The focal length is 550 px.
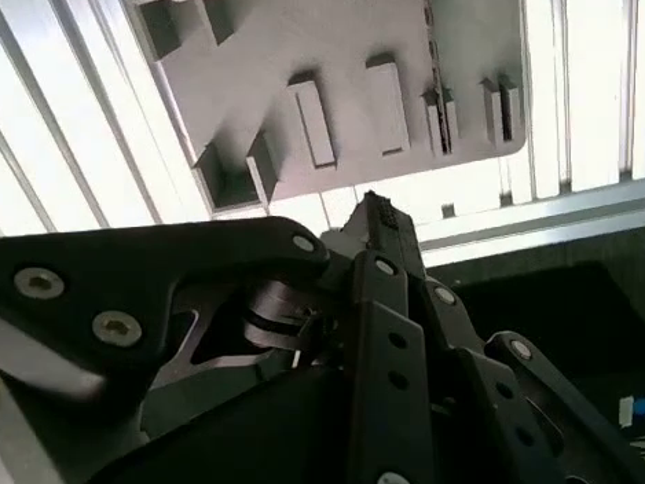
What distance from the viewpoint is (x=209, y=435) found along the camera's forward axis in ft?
0.23

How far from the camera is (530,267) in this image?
4.333 ft

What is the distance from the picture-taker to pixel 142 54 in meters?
0.34

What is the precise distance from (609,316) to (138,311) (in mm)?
1254

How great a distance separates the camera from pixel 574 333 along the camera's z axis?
113.4 centimetres

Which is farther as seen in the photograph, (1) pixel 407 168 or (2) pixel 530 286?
(2) pixel 530 286

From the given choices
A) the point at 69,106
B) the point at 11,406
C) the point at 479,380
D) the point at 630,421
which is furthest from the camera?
the point at 630,421

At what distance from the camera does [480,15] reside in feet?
1.01

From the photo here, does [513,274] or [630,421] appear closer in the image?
[630,421]

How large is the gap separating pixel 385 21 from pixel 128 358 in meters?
0.28

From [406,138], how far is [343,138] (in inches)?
1.58

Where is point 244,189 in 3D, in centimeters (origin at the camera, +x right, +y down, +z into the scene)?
(-5.0, -3.3, 35.1)

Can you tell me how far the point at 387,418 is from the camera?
0.08 metres

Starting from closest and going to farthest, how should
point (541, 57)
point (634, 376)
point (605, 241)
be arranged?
point (541, 57)
point (634, 376)
point (605, 241)

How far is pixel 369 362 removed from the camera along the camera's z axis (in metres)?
0.09

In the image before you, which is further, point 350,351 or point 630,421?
point 630,421

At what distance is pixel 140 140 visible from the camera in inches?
14.24

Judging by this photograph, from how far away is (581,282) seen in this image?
4.122ft

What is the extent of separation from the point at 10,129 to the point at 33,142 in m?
0.01

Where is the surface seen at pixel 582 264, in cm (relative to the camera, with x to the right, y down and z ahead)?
(63.4, 5.5, 130.1)

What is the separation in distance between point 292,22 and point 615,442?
27.9 cm

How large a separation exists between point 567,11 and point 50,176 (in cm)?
34.3

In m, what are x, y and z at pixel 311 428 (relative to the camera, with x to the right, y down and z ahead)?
(-0.002, 0.027, 0.078)
